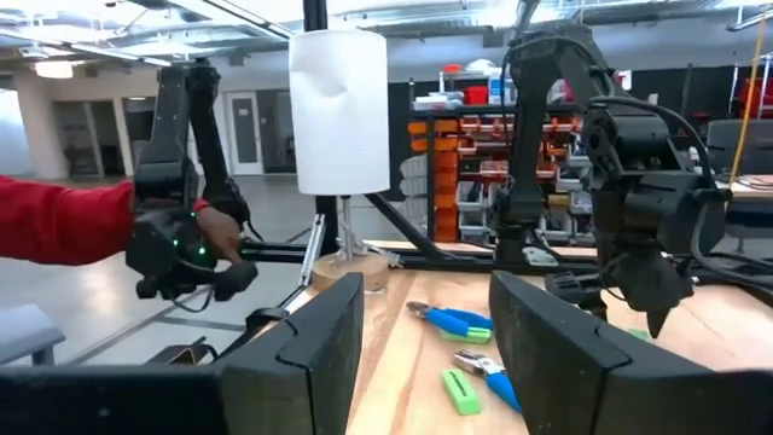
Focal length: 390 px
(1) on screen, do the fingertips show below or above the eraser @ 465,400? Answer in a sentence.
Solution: In the image, the fingertips are above the eraser @ 465,400.
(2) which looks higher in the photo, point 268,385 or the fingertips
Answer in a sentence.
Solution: In the photo, the fingertips appear higher than point 268,385.
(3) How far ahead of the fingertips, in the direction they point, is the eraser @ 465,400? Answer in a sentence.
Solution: Looking down the gripper's axis, the fingertips are behind the eraser @ 465,400 by 0.199 m.
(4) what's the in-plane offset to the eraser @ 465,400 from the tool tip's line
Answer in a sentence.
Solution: You point straight at the eraser @ 465,400 after moving 0.065 m right and 0.244 m down.
